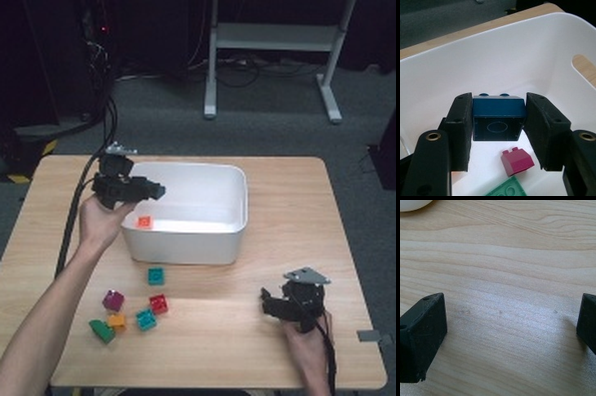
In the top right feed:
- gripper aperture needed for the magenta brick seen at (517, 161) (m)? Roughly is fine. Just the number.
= 0.04
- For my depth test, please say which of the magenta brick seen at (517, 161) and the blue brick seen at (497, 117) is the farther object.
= magenta brick
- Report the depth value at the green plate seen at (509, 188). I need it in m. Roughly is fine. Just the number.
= 0.23
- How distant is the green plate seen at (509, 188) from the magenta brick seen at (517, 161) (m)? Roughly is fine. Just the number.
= 0.04
